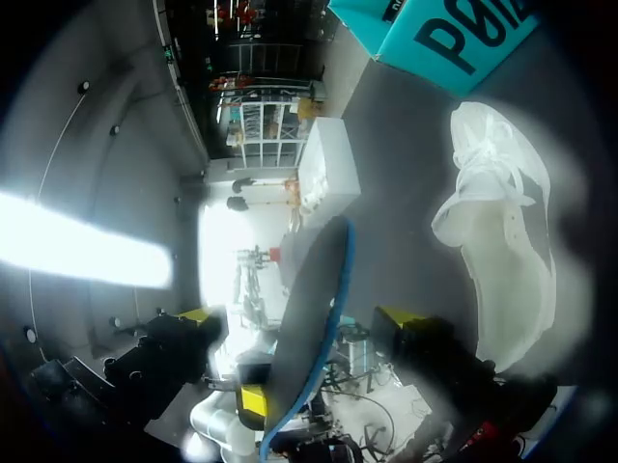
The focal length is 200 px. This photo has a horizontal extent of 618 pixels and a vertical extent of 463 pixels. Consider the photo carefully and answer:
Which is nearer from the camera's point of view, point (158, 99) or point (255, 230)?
point (158, 99)

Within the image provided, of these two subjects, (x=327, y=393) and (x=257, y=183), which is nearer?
(x=327, y=393)

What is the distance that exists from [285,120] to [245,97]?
1.06 m

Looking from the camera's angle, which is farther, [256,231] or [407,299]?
[256,231]

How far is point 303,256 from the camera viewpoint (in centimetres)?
148.9

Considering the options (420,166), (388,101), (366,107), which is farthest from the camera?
(366,107)

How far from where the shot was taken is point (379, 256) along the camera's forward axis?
47.7cm

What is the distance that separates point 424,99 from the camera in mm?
255

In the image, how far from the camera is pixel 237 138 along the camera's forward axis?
3.78 meters

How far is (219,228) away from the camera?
484.2cm

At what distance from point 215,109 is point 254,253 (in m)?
4.75

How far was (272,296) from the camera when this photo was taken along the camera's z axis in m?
4.51

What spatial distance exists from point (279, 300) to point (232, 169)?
11.874 ft

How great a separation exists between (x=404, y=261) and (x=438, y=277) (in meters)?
0.10

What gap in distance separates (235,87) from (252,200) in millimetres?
2959

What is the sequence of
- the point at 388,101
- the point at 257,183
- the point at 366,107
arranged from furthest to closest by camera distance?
the point at 257,183 → the point at 366,107 → the point at 388,101

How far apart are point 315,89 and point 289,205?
3.06 m

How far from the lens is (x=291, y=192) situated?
5360 mm

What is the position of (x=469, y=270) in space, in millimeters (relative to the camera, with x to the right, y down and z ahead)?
(161, 35, 145)

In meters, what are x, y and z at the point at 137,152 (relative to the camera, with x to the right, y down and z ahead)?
(-2.717, -1.338, 2.349)

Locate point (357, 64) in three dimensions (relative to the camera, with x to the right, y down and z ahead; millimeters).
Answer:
(644, -1964, 1682)

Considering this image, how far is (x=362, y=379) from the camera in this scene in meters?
2.01

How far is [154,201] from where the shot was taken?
10.275 ft
